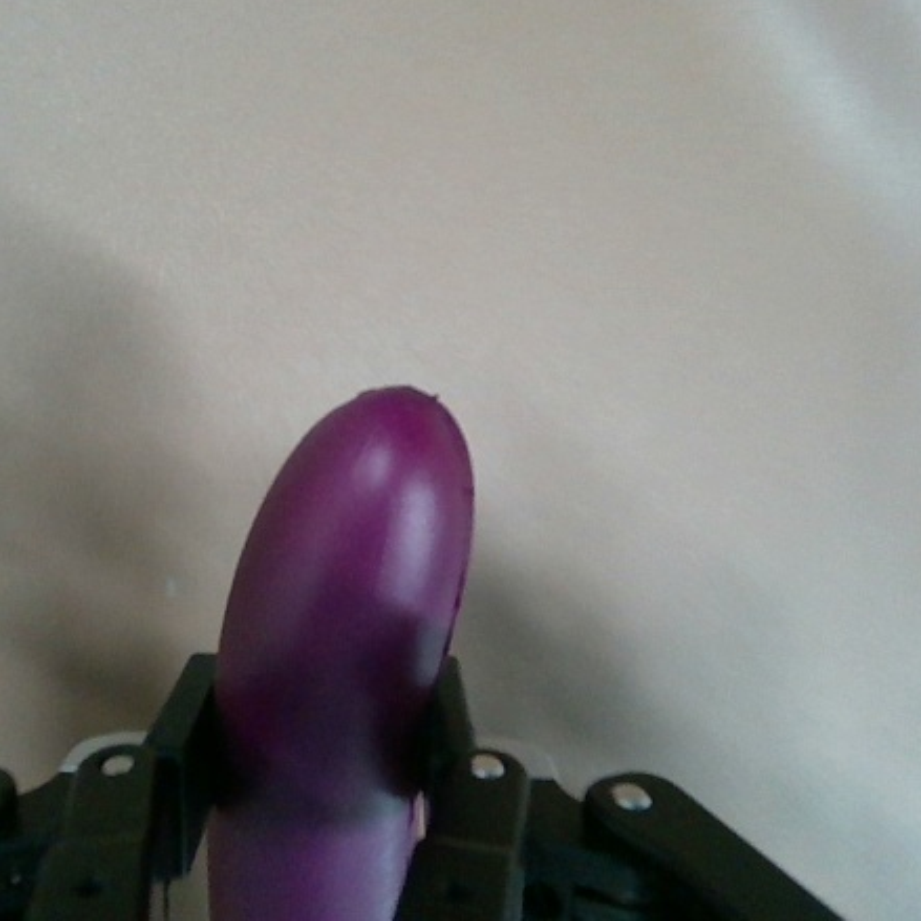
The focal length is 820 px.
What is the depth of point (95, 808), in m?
0.107
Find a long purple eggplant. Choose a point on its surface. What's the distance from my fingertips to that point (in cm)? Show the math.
Where the fingertips would meet: pixel (322, 733), depth ≈ 16.4 cm
Long purple eggplant: pixel (351, 569), depth ≈ 11.9 cm
Ahead = object depth − fingertip depth = 11.9 − 16.4 = -4.5 cm
Right of the fingertips ≈ 0.7 cm
Down from the fingertips ≈ -4.1 cm
Distance = √(ahead² + right² + down²) = √((-4.5)² + 0.7² + (-4.1)²) = 6.1 cm
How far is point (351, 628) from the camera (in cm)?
12.0
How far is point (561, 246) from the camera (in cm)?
24.8
